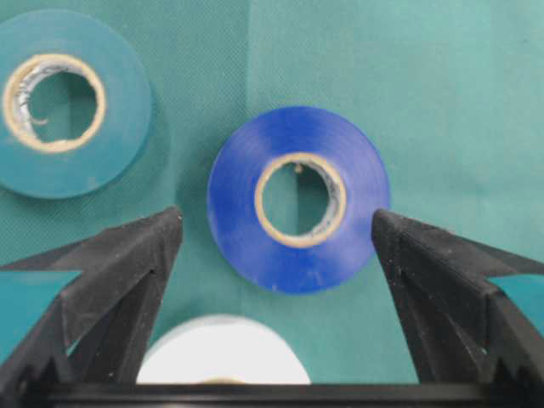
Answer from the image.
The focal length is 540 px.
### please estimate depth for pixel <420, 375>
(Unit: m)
around 0.14 metres

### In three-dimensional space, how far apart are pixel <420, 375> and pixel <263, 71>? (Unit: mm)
around 145 millimetres

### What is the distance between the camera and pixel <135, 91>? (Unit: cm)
around 21 centimetres

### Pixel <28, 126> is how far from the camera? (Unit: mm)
around 206 millimetres

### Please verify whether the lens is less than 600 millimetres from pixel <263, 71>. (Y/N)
Y

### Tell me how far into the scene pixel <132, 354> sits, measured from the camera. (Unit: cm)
around 13 centimetres

